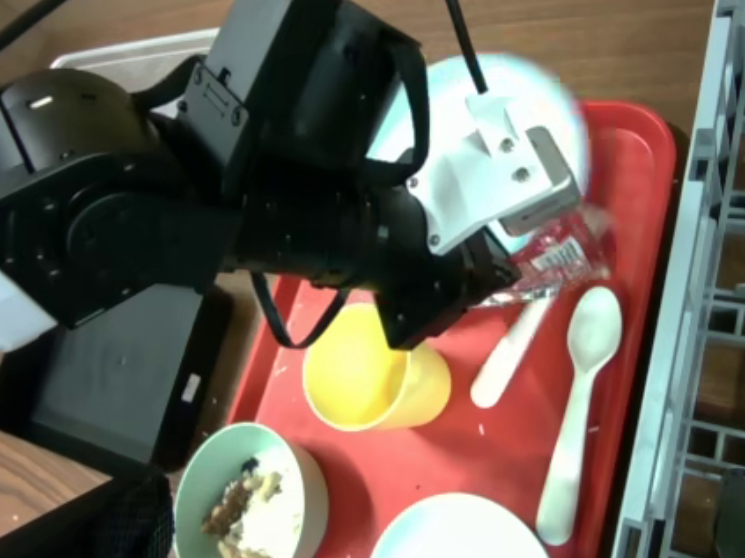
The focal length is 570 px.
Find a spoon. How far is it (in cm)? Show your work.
Location: (597, 319)
Opposite edges: (558, 544), (602, 287)
Size in pixels = √((602 − 558)² + (544 − 287)²) = 261 px
Physical size ≈ 15.8 cm
Distance = focal length × physical size ÷ size in pixels = 570 × 15.8 ÷ 261 = 34.5 cm
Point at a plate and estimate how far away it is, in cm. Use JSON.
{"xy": [457, 551], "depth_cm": 35.7}
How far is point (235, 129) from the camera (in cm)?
19.5
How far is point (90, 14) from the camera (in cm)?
81.7
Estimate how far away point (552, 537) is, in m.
0.336
